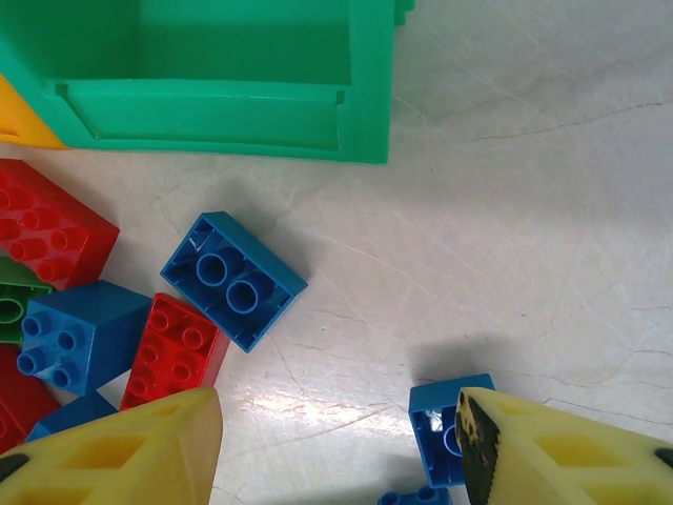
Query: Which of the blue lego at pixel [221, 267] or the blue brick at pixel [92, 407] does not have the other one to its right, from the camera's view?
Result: the blue lego
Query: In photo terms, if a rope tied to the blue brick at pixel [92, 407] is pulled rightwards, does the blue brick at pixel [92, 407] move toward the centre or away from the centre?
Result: toward the centre
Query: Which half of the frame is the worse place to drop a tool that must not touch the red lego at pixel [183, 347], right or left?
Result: left
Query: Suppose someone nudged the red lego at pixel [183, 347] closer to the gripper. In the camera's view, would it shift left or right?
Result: right
